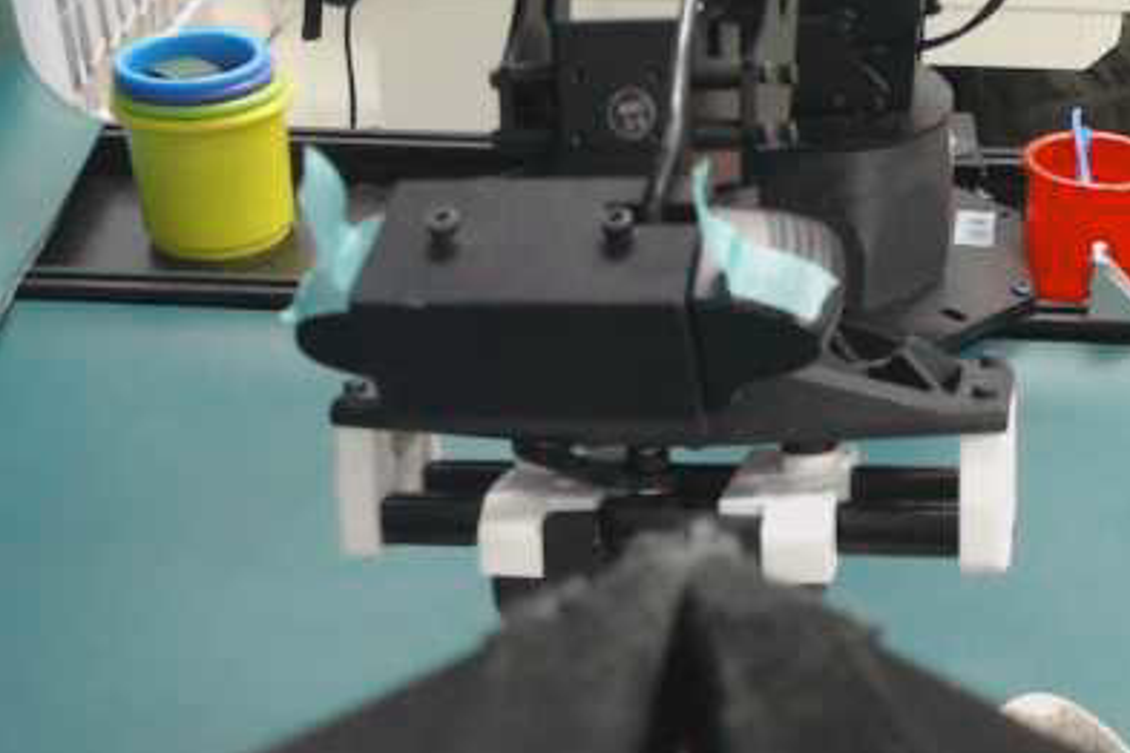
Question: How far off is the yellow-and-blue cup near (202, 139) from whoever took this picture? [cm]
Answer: 81.1

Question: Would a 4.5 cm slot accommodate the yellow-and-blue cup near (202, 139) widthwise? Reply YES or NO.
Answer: NO.

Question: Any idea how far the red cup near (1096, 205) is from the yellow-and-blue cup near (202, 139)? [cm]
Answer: 39.5

